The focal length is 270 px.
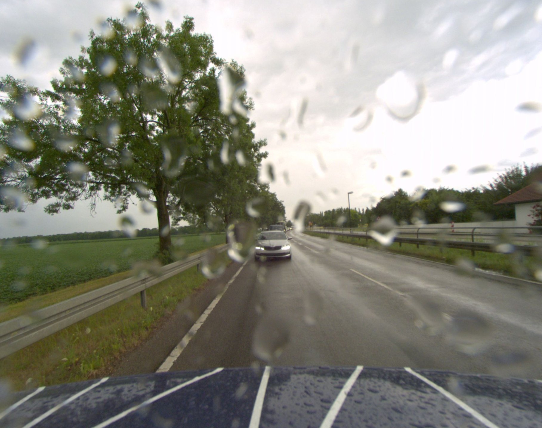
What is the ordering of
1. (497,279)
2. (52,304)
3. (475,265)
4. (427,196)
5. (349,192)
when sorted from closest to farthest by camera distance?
(497,279) < (475,265) < (52,304) < (349,192) < (427,196)

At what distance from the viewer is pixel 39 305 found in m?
10.4

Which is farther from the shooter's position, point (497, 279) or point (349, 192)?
point (349, 192)

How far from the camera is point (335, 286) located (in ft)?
23.8

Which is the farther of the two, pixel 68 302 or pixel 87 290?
pixel 87 290

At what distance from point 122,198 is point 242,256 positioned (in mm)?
8698

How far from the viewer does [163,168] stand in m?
11.8

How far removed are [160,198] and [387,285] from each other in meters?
11.6

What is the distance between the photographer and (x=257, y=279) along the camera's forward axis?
868cm

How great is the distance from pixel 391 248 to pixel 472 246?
237 inches

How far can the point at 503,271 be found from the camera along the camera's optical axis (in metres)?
8.28

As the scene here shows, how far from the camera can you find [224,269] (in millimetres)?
10542

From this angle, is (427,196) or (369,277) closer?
(369,277)

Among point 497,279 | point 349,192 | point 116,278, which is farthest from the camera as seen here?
point 349,192

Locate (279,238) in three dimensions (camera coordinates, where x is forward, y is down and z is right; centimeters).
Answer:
(1495, 140, 46)

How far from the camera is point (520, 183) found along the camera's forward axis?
28585mm

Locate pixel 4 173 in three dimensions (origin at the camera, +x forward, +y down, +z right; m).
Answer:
(11.64, -1.71, -11.37)

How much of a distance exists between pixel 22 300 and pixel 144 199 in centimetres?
697

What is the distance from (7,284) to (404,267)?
2161 cm

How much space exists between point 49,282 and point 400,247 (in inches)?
811

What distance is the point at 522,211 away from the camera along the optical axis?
23.8m

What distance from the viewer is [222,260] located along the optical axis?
13118 millimetres

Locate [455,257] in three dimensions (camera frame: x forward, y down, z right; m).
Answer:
(10.61, 1.74, 7.23)
